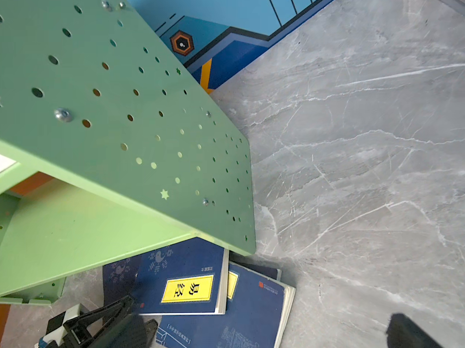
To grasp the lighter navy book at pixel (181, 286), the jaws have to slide left.
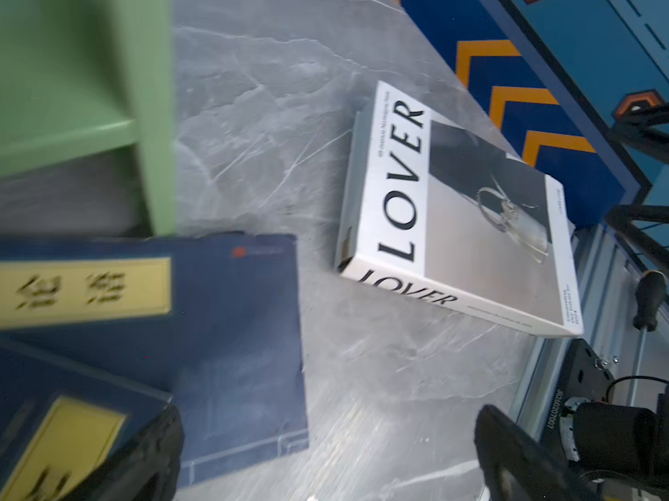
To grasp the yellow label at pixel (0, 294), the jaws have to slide left.
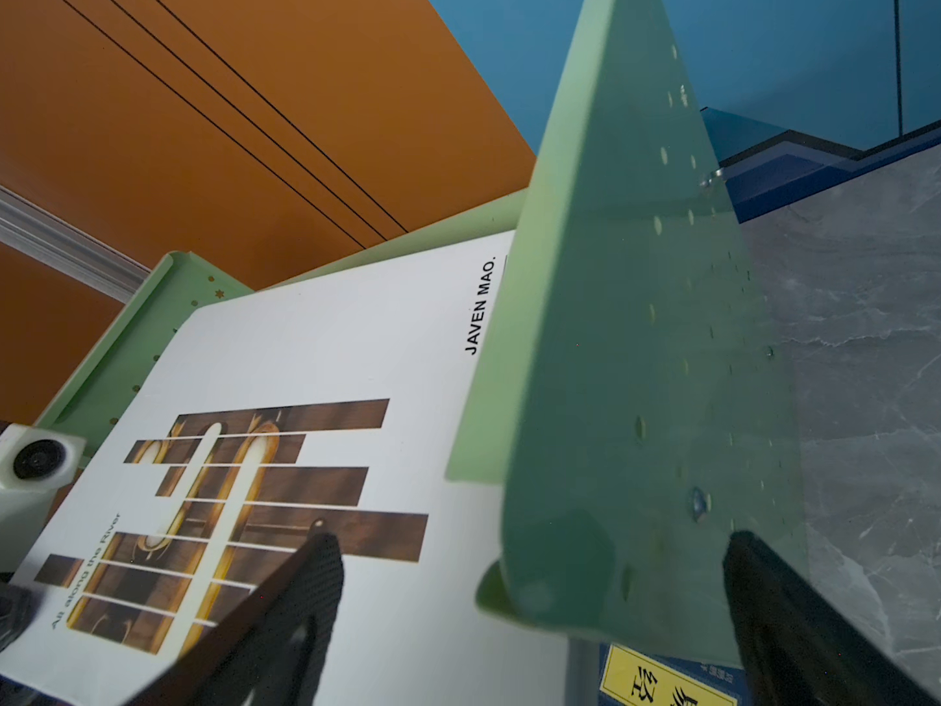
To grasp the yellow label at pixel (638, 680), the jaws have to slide right.
